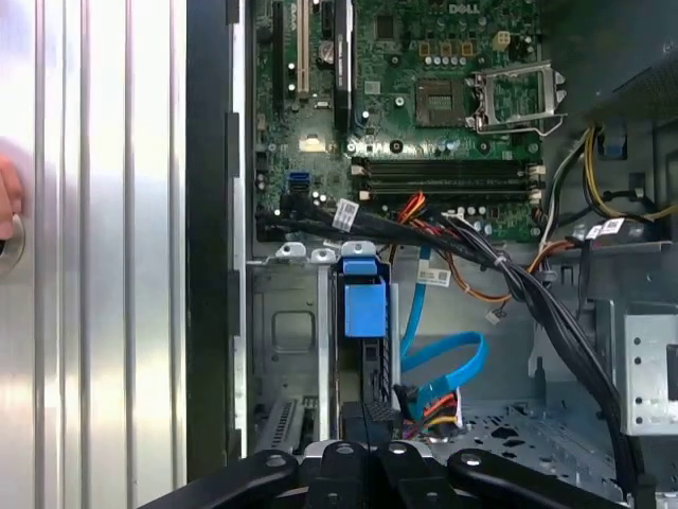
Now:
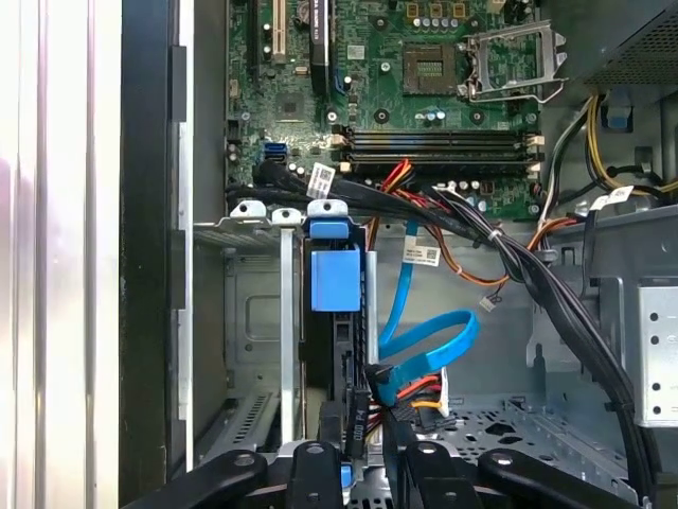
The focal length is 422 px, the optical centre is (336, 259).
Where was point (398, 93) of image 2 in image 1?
[411, 125]
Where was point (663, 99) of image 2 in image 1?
[655, 129]
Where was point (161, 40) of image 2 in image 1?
[218, 107]
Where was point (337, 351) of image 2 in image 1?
[366, 370]
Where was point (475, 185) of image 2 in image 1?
[481, 210]
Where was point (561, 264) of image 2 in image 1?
[561, 283]
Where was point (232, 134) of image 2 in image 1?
[260, 164]
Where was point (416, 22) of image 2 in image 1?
[428, 60]
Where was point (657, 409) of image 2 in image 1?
[639, 420]
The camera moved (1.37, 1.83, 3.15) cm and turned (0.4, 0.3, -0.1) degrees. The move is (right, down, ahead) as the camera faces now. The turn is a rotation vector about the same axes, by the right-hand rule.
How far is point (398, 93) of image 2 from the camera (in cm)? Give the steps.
In image 1: (411, 125)
Lens distortion: small
With the camera's turn undone = (411, 125) rotated by (-0.4, -0.3, 0.1) degrees = (409, 128)
Shift in y = 128 - 93 = 35 px
Pixels from centre = 128 - 259 = -131 px
Depth = (focal length * move down - pixels from centre * move ahead) / shift = (422 * 1.83 - (-131) * 3.15) / 35 = (772.26 - (-412.65)) / 35 = 1184.91 / 35 = 33.9 cm
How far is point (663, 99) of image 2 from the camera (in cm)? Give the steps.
In image 1: (655, 129)
Lens distortion: small
With the camera's turn undone = (655, 129) rotated by (-0.4, -0.3, 0.1) degrees = (651, 133)
Shift in y = 133 - 99 = 34 px
Pixels from centre = 133 - 259 = -126 px
Depth = (focal length * move down - pixels from centre * move ahead) / shift = (422 * 1.83 - (-126) * 3.15) / 34 = (772.26 - (-396.9)) / 34 = 1169.16 / 34 = 34.4 cm
